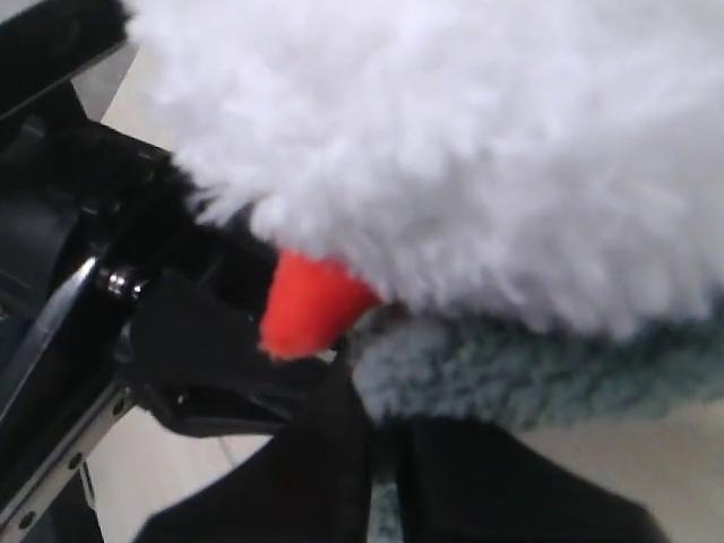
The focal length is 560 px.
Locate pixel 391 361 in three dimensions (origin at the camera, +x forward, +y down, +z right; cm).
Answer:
(8.1, 1.6, 0.5)

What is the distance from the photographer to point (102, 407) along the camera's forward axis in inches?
6.79

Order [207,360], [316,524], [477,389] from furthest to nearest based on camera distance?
1. [207,360]
2. [477,389]
3. [316,524]

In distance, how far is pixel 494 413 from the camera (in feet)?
0.258

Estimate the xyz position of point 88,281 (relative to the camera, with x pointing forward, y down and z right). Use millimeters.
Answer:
(160, 9, -78)

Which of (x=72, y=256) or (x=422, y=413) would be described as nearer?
(x=422, y=413)

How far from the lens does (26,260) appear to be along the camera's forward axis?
0.162 m

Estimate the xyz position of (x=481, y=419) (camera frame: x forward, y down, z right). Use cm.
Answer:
(7.9, 2.4, 1.7)

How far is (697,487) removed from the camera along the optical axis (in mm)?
159

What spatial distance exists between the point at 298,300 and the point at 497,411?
32mm

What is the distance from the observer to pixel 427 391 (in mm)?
79

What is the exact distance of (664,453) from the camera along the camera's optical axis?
165 mm

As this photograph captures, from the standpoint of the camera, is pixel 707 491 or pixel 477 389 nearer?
pixel 477 389

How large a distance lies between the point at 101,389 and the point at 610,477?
0.518ft

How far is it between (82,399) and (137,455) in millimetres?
188

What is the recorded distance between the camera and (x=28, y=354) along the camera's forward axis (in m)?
0.156

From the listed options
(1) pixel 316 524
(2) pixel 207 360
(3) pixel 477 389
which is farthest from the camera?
(2) pixel 207 360

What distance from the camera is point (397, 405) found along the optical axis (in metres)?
0.081

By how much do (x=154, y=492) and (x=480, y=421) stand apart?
290mm

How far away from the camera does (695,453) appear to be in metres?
0.161

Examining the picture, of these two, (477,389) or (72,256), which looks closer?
(477,389)

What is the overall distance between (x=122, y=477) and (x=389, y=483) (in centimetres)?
30.4
